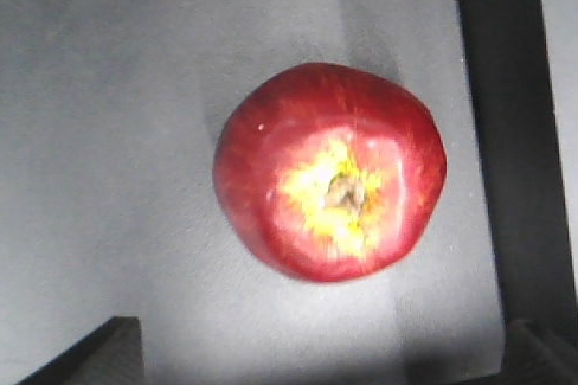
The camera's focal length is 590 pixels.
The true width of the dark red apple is 0.069 m.
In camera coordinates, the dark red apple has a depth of 0.168 m.
